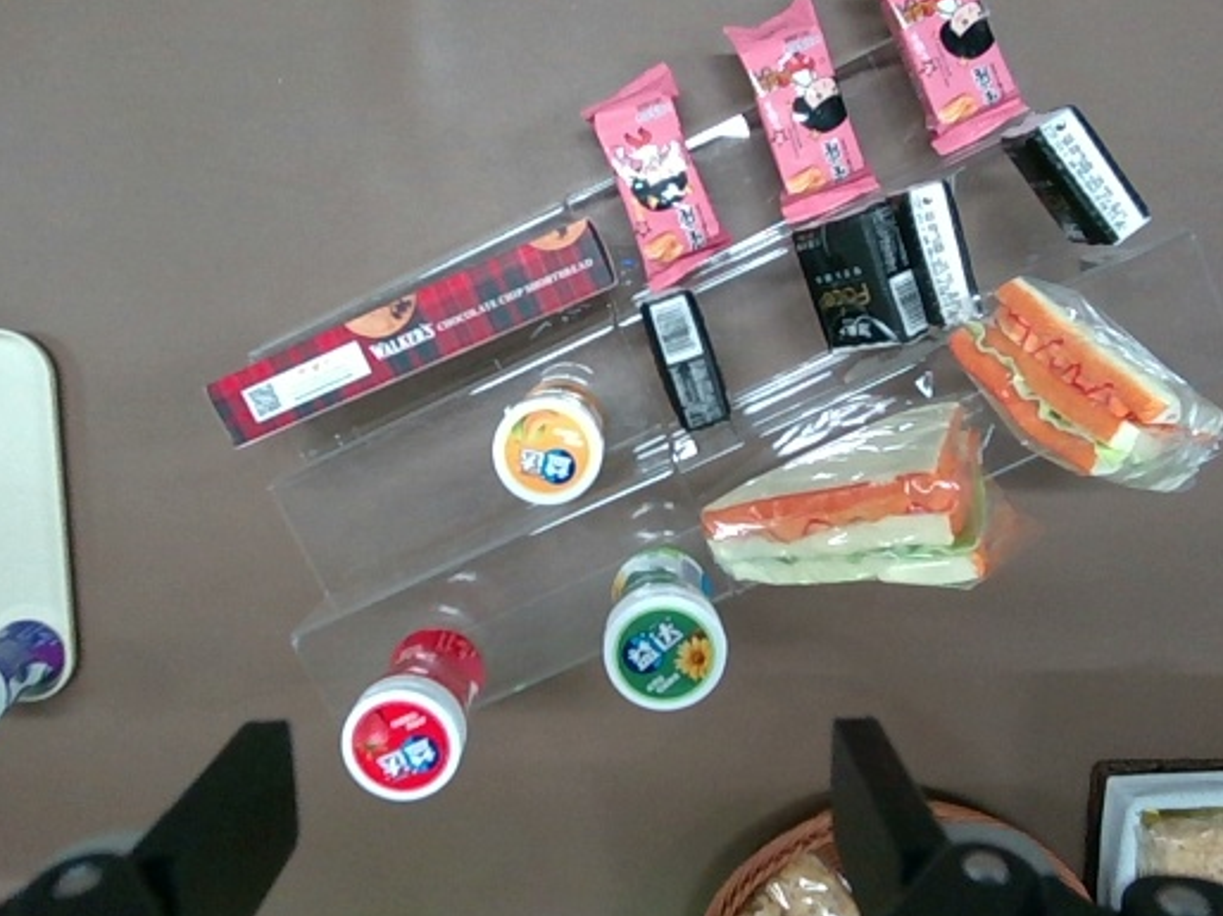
Operator: Fingers open to 26 millimetres. Is the small jar at 662,638 too wide for them? Write 1 for yes and 0 for no.
Robot: 1
Operator: Identify the direction, left or right, in which the sandwich at 881,505 must move to be horizontally centred in the picture.
Robot: Left
Operator: With the sandwich at 881,505 as the goal, is the required motion of the small jar at 662,638 to the left or to the right in the image?
Robot: Right
